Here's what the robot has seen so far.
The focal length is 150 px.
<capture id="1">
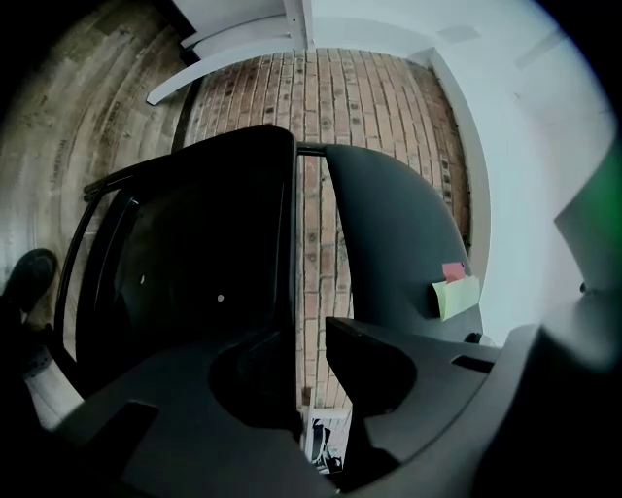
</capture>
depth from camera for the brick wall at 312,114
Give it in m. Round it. 0.45 metres
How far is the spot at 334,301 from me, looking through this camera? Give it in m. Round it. 0.53 metres
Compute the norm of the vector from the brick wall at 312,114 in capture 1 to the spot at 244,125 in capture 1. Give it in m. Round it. 0.27 metres
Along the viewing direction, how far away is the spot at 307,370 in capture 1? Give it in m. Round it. 0.57 metres
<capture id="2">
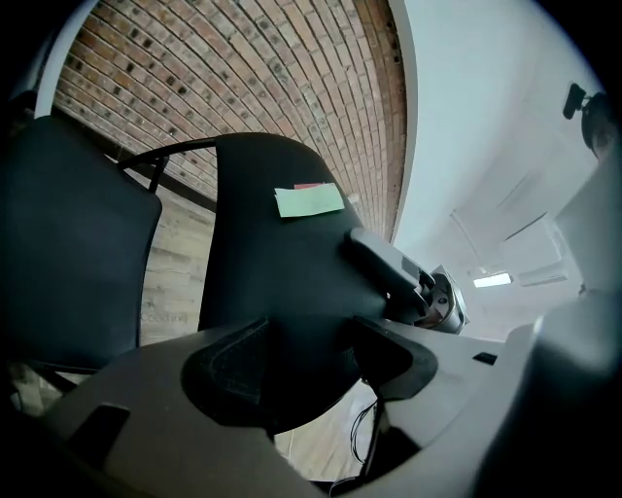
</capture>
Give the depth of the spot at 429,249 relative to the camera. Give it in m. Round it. 2.93 metres
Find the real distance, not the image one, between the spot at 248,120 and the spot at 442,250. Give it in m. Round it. 4.01 metres
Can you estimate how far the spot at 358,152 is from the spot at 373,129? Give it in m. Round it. 0.17 metres
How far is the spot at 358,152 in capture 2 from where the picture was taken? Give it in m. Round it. 0.83 metres
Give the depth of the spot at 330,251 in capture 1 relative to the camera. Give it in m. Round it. 0.50 metres
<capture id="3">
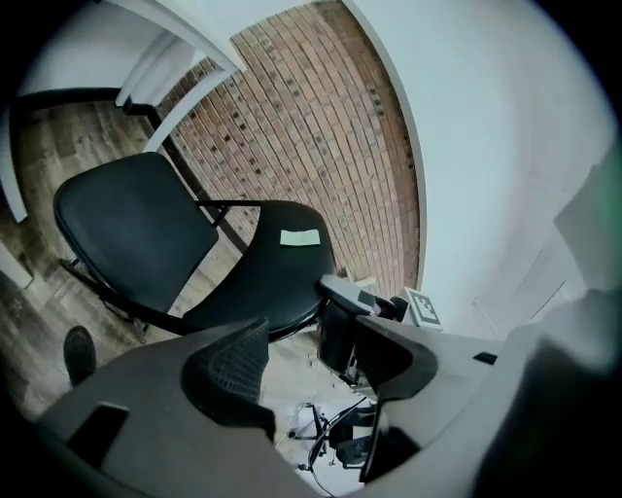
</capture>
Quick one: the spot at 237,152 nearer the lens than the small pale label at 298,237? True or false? false
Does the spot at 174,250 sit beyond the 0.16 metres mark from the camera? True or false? true
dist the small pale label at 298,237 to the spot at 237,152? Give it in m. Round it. 0.79 metres
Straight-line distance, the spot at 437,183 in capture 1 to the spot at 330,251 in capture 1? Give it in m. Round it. 0.52 metres
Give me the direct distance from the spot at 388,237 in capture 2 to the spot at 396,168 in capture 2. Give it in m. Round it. 1.63 metres
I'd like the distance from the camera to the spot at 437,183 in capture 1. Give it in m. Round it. 0.45 metres
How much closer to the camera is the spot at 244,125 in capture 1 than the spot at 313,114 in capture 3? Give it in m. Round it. 0.16 metres
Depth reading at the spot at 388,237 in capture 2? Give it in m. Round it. 2.45 metres
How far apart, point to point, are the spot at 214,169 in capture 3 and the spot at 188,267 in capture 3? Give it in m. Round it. 0.73 metres
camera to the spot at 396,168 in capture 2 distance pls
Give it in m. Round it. 1.04 metres
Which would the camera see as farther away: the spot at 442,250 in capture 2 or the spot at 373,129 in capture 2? the spot at 442,250 in capture 2
